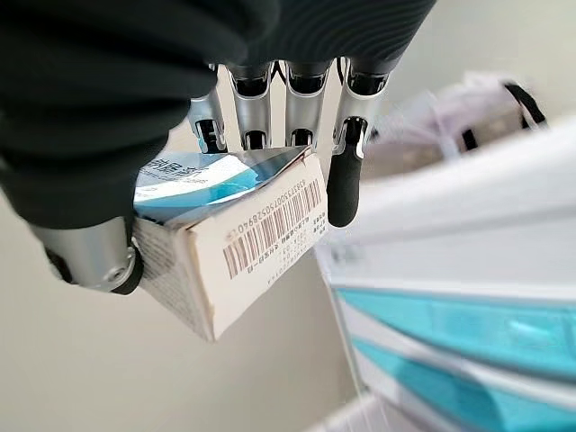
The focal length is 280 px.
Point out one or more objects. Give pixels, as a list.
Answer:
- medicine box [243,238]

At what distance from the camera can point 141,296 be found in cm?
58.7

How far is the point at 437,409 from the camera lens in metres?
0.378

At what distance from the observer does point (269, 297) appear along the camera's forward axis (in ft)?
2.238

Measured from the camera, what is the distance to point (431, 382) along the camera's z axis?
0.384 metres

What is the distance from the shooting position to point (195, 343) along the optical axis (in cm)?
61.1

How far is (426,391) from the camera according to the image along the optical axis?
1.292 feet

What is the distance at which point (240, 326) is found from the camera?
25.54 inches
